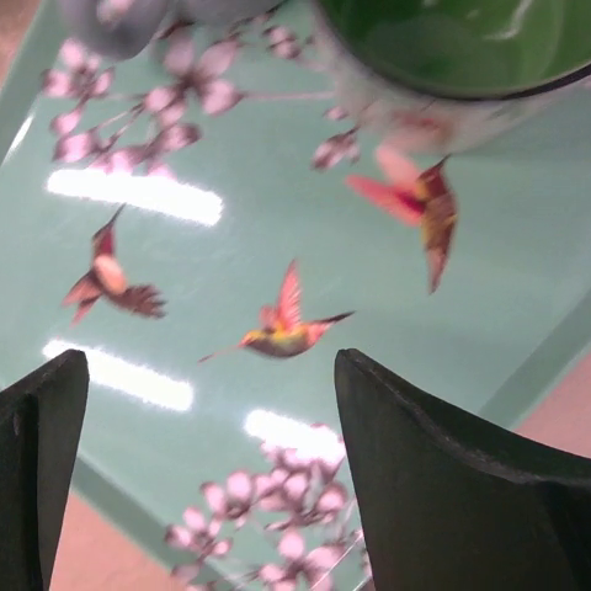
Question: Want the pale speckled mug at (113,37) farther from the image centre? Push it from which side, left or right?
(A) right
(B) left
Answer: A

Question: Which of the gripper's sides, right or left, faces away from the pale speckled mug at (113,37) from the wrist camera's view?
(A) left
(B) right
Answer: B

